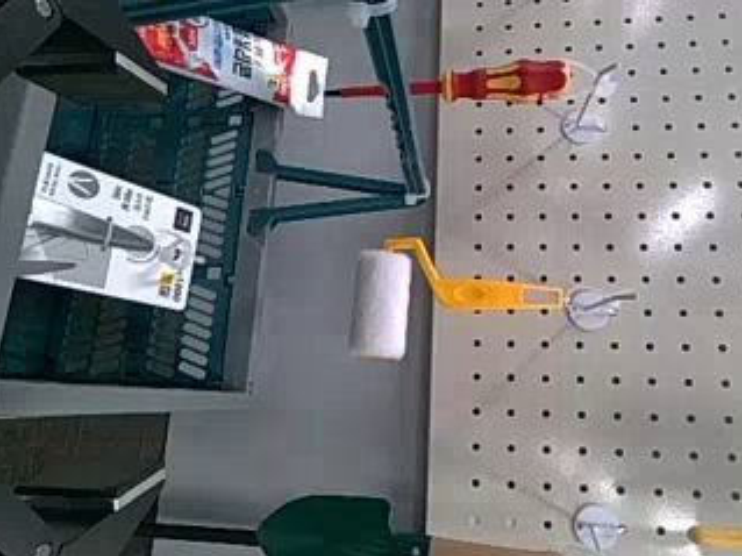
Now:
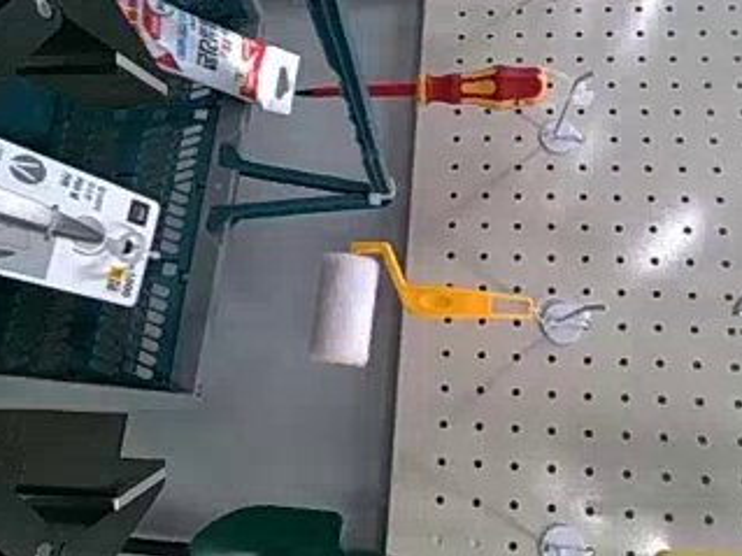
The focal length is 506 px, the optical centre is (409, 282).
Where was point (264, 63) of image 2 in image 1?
[295, 68]
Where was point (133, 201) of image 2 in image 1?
[178, 208]
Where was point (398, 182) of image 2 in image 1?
[422, 176]
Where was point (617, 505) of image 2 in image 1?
[647, 484]
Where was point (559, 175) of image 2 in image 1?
[582, 165]
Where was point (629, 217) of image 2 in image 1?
[652, 204]
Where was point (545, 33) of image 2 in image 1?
[563, 22]
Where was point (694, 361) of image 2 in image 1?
[719, 344]
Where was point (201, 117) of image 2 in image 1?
[235, 123]
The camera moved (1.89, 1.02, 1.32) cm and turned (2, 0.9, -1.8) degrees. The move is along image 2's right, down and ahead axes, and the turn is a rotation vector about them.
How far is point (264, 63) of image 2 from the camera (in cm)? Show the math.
In image 1: (295, 68)
Lens distortion: small
Corrected for the turn = (295, 68) rotated by (-2, -0.9, 1.8) degrees = (295, 84)
Parallax in x = 295 − 264 = 31 px
Pixels from centre = 295 − 409 = -114 px
Depth = (focal length × move right − pixels from centre × move ahead) ÷ parallax = (506 × 1.89 − (-114) × 1.32) ÷ 31 = (956.34 − (-150.48)) ÷ 31 = 1106.82 ÷ 31 = 35.7 cm
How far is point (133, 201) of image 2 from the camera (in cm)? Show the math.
In image 1: (178, 208)
Lens distortion: small
Corrected for the turn = (178, 208) rotated by (-2, -0.9, 1.8) degrees = (172, 218)
Parallax in x = 172 − 133 = 39 px
Pixels from centre = 172 − 409 = -237 px
Depth = (focal length × move right − pixels from centre × move ahead) ÷ parallax = (506 × 1.89 − (-237) × 1.32) ÷ 39 = (956.34 − (-312.84)) ÷ 39 = 1269.18 ÷ 39 = 32.5 cm
